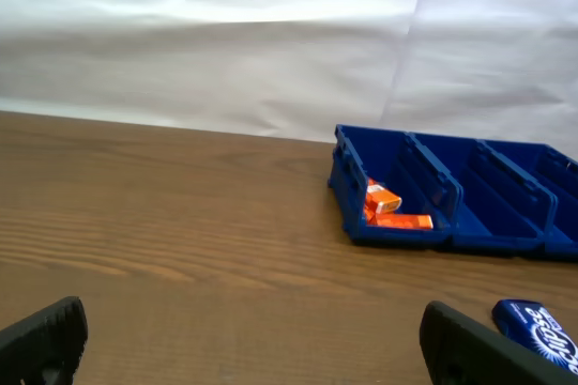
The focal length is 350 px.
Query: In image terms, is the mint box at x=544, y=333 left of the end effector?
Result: No
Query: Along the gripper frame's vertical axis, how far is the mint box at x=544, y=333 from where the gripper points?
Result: Go 14.5 cm down.
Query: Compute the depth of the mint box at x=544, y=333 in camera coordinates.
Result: Somewhere near 27.1 cm.
